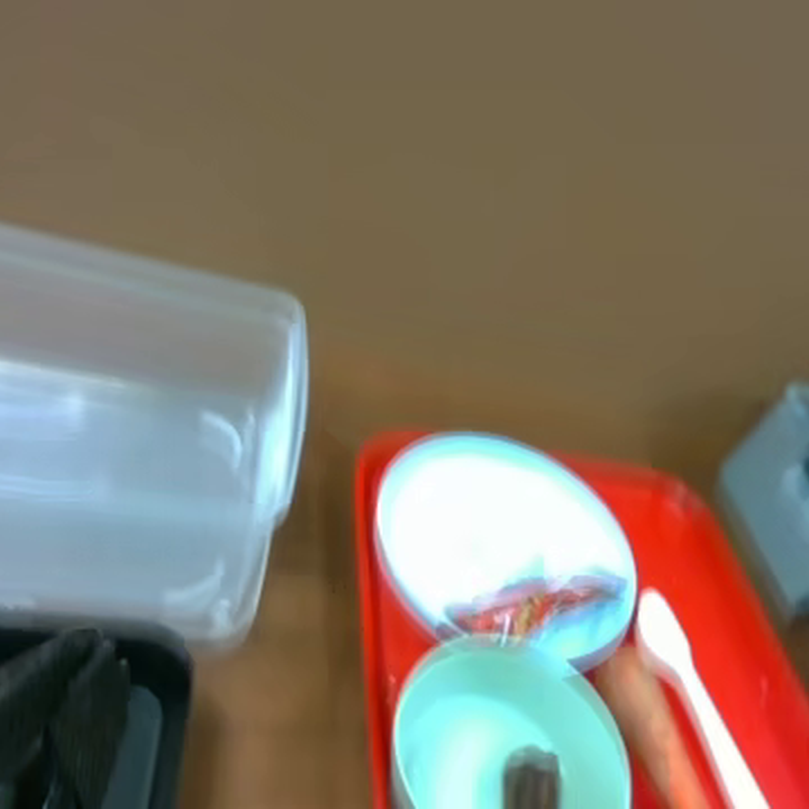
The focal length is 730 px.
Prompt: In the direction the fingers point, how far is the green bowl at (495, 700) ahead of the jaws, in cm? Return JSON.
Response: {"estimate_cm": 22}

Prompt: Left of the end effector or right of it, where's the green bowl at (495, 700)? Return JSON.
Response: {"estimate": "right"}

